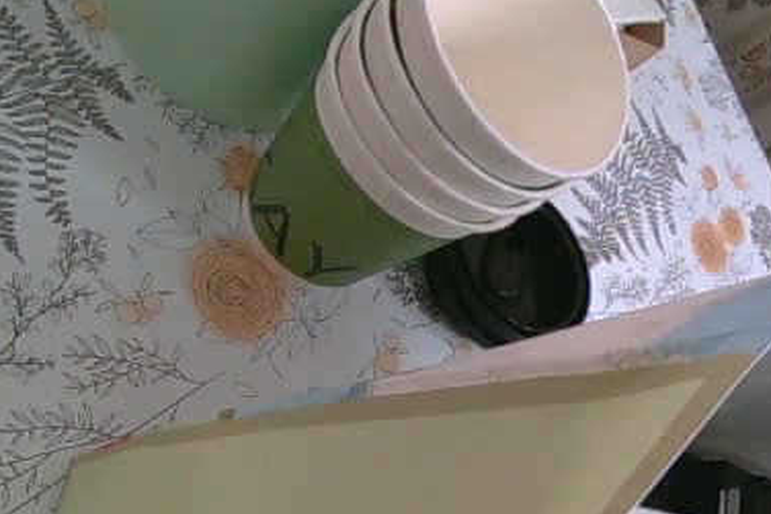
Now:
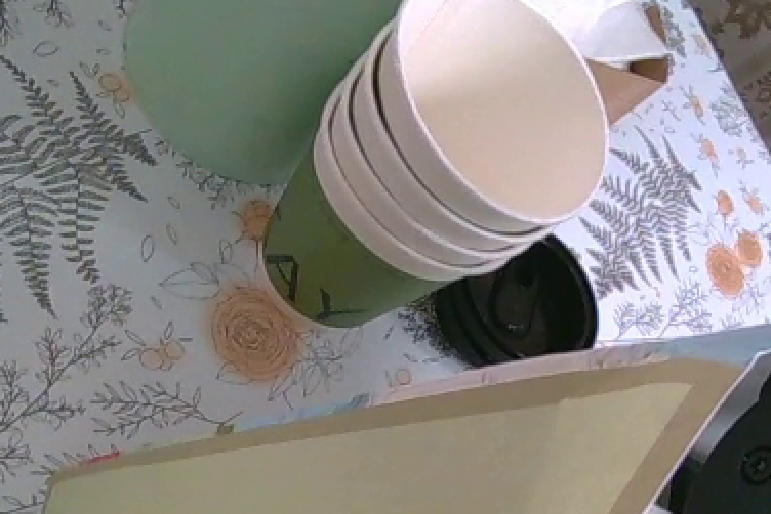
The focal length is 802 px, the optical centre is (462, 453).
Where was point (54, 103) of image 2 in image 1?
[21, 26]
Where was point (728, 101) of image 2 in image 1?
[715, 74]
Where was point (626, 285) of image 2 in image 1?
[613, 257]
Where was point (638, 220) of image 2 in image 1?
[626, 190]
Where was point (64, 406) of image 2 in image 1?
[32, 359]
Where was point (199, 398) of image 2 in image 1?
[179, 356]
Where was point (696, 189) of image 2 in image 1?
[682, 162]
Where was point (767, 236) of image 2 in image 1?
[749, 214]
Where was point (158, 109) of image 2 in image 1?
[138, 41]
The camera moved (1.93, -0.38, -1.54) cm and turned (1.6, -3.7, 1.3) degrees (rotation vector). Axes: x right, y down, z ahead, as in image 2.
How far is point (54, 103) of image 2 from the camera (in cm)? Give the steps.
Same point in image 1: (21, 26)
Lens distortion: small
Without the rotation = (21, 26) rotated by (-1.6, 3.7, -1.3) degrees = (83, 77)
Disparity in x = 83 − 54 = 29 px
Pixels from centre = 83 − 462 = -379 px
Depth = (focal length × move right − pixels from centre × move ahead) / disparity = (802 × 1.93 − (-379) × (-1.54)) / 29 = (1547.86 − 583.66) / 29 = 964.2 / 29 = 33.2 cm
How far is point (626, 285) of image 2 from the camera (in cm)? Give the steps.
Same point in image 1: (613, 257)
Lens distortion: small
Without the rotation = (613, 257) rotated by (-1.6, 3.7, -1.3) degrees = (662, 274)
Disparity in x = 662 − 626 = 36 px
Pixels from centre = 662 − 462 = 200 px
Depth = (focal length × move right − pixels from centre × move ahead) / disparity = (802 × 1.93 − 200 × (-1.54)) / 36 = (1547.86 − (-308)) / 36 = 1855.86 / 36 = 51.6 cm
